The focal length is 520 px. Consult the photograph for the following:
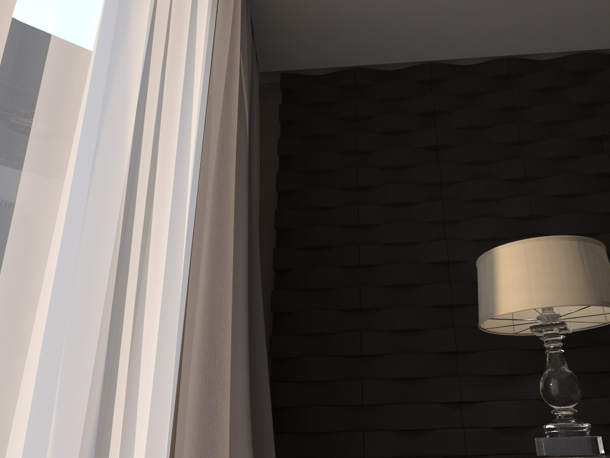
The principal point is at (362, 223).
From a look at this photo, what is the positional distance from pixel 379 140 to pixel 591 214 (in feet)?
3.47

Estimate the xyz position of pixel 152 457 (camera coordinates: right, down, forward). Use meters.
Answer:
(-0.47, 0.52, 1.18)

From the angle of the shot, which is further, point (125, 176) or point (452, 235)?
point (452, 235)

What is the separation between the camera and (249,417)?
1.53 metres

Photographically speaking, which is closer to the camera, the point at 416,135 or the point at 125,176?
the point at 125,176

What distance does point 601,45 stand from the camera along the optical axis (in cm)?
269

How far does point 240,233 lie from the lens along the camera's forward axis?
172 cm

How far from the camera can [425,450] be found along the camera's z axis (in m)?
2.08

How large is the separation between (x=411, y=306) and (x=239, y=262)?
88 centimetres

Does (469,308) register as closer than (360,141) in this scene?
Yes

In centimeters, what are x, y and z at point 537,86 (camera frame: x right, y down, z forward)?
(89, -70, 267)

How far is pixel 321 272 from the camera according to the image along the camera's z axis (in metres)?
2.36

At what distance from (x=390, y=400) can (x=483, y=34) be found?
1.78 m

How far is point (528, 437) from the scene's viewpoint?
207 centimetres

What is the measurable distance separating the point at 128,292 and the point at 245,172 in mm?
947

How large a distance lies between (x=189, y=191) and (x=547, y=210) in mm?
1661

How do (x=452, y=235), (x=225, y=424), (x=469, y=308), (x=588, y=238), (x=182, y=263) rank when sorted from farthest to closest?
(x=452, y=235)
(x=469, y=308)
(x=588, y=238)
(x=225, y=424)
(x=182, y=263)

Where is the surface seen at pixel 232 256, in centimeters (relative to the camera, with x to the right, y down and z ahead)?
(-40, 10, 162)

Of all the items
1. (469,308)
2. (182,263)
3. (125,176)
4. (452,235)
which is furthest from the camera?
(452,235)

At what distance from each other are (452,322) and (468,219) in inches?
19.1

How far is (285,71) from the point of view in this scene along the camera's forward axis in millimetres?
2917

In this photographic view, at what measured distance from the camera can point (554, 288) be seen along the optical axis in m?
1.56

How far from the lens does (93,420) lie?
705 millimetres
